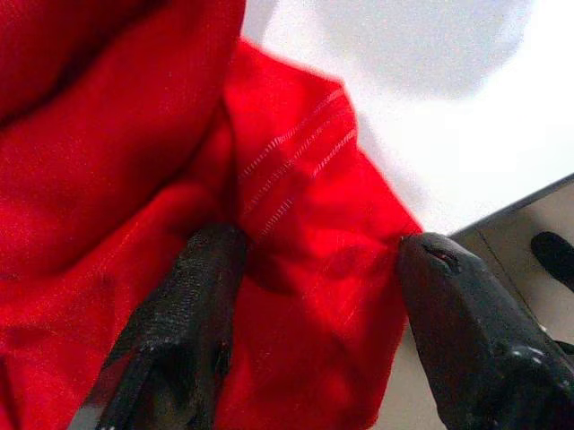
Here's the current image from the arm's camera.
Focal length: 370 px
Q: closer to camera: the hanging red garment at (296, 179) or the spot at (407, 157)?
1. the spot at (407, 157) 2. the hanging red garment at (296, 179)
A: 2
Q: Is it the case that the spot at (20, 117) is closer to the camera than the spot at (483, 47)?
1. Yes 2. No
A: 1
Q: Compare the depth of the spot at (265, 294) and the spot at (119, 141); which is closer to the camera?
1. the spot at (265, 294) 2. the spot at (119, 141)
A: 2
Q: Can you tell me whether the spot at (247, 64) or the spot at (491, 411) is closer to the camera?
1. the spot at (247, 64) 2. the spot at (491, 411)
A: 2
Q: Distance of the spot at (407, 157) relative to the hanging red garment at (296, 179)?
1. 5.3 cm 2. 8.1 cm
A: 1
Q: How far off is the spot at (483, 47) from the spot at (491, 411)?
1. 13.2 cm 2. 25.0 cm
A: 1
